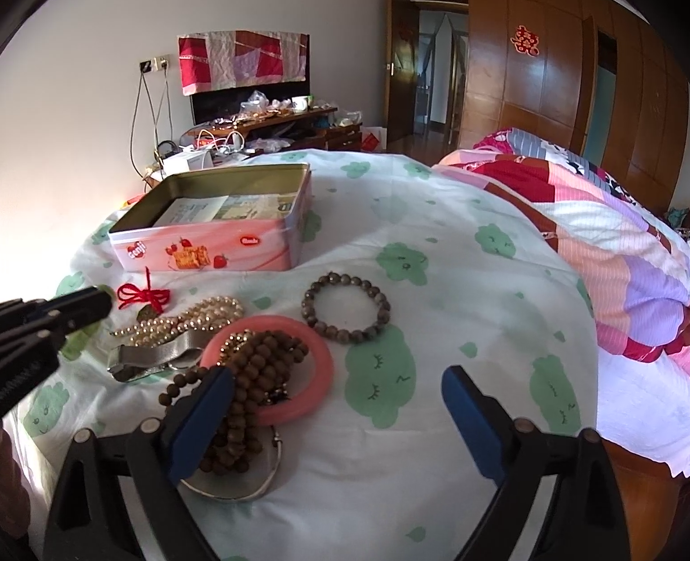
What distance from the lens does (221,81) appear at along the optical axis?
105.6 cm

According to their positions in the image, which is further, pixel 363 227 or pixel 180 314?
pixel 363 227

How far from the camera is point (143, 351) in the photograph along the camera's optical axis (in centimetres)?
14.0

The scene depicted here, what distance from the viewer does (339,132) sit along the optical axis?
1665 millimetres

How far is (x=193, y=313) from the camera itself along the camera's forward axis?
0.17 metres

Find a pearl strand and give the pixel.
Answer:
(196, 318)

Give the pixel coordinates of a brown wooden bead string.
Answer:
(254, 377)

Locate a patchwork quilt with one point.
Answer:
(613, 237)

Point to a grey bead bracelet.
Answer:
[346, 309]

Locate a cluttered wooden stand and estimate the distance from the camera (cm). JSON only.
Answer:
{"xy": [272, 120], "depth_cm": 117.3}

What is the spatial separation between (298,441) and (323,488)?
28 millimetres

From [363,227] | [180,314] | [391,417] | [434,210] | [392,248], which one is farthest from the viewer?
[434,210]

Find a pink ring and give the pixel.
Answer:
(319,368)

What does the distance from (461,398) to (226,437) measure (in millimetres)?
99

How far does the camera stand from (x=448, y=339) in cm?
17.0

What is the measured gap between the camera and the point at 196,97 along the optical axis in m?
1.02

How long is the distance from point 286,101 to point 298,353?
5.252 ft

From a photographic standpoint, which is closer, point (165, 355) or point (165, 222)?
point (165, 355)

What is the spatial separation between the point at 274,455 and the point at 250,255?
0.501 feet

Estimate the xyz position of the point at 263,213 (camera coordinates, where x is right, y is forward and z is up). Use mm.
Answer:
(-92, 297, 76)

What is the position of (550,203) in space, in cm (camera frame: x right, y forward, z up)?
(48.7, 50.1, 18.8)

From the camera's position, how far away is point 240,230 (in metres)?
0.20

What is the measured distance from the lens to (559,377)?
0.13m
